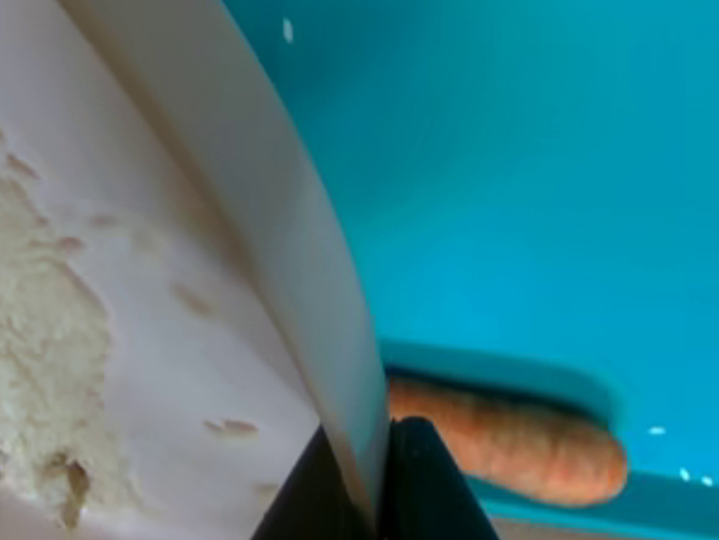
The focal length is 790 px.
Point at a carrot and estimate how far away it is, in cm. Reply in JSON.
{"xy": [524, 446], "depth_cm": 24.1}
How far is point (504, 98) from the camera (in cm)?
21.6
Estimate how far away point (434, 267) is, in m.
0.239
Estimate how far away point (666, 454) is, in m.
0.271
